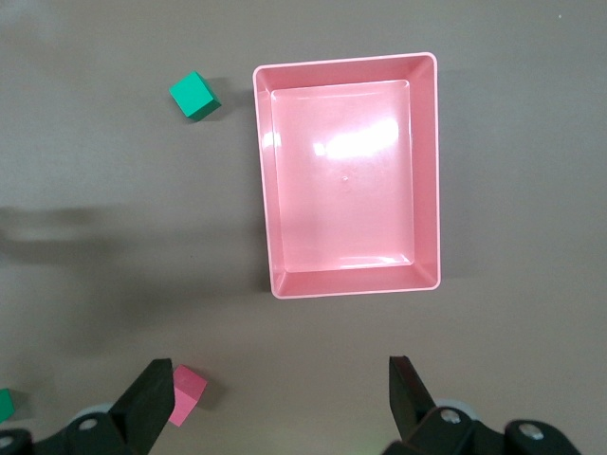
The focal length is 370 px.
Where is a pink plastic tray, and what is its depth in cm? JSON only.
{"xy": [348, 127], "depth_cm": 58.2}
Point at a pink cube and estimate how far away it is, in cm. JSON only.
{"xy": [188, 384], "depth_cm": 62.8}
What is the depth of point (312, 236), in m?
0.614
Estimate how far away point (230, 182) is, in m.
0.603
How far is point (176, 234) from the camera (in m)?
0.621
